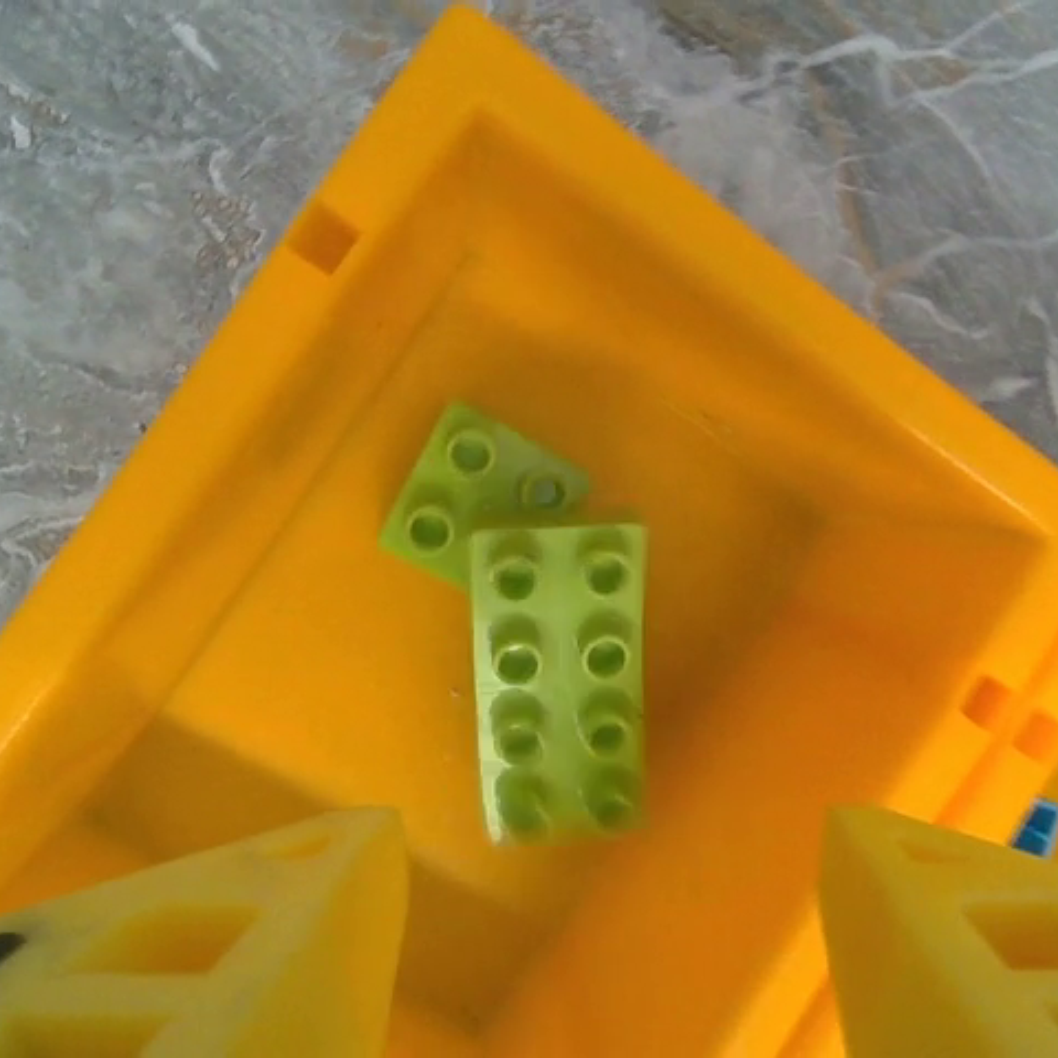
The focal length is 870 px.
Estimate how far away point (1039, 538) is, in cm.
12.6
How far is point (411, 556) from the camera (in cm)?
17.1
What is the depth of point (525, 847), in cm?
19.3
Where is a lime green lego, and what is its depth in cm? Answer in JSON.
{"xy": [479, 474], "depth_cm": 16.6}
